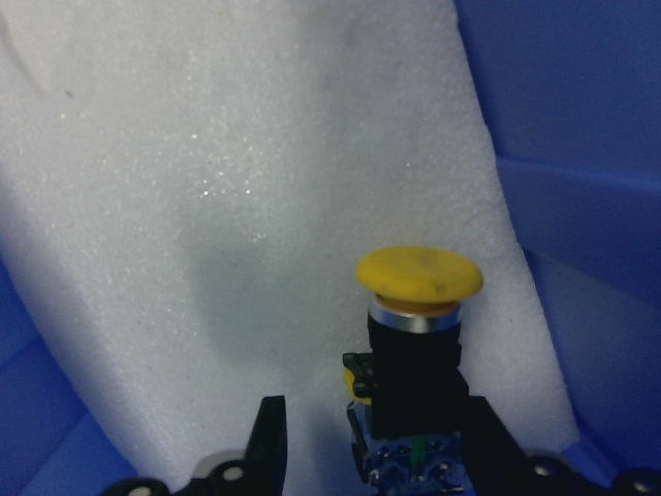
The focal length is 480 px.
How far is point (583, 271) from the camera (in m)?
0.13
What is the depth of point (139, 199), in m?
0.16
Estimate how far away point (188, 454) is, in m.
0.18
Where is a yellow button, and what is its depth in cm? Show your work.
Pixel: (418, 274)
Edge pixels: (356, 268), (483, 281)
Size in the image = sqrt((483 - 356)^2 + (281 - 268)^2) = 128 px
True size ≈ 3.8 cm
Depth = focal length * true size / size in the image = 480 * 3.8 / 128 = 14.2 cm
